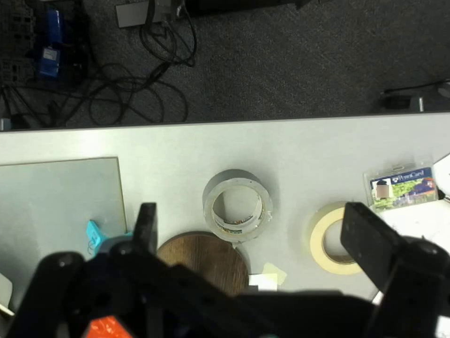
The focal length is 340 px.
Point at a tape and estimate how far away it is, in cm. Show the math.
Position in the image: (235, 231)
Edge pixels: (204, 216), (269, 195)
Span in pixels = sqrt((269 - 204)^2 + (216 - 195)^2) = 68 px
True span ≈ 10.2 cm
Depth = focal length * true span / span in pixels = 340 * 10.2 / 68 = 51.0 cm
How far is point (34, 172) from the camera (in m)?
0.56
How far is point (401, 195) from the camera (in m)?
0.54
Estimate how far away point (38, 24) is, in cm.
101.6
